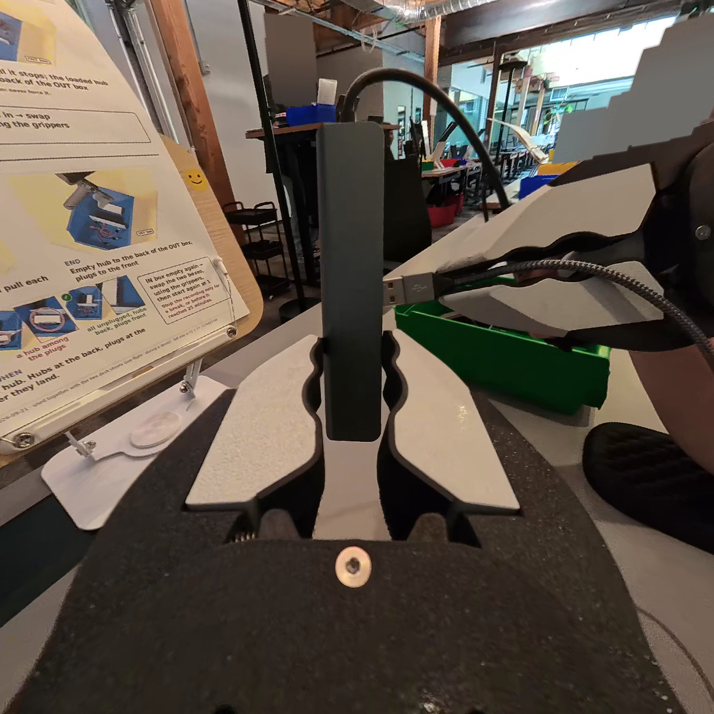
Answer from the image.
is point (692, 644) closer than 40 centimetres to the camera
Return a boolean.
true
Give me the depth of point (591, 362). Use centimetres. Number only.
33.8
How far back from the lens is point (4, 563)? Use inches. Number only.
11.3
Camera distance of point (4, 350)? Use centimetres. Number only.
23.3
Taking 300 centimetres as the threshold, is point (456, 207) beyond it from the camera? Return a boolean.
true
